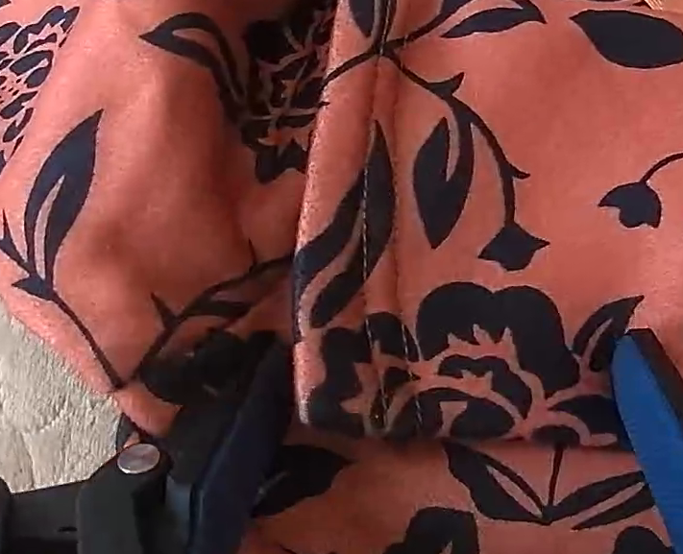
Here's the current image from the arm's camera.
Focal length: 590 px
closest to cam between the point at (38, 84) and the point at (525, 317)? The point at (525, 317).
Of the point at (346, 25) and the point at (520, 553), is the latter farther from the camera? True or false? False.
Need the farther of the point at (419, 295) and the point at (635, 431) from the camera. The point at (419, 295).
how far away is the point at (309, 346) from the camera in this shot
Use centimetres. ~10.5 cm.
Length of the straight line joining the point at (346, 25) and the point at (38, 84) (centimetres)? ~9.6 cm.
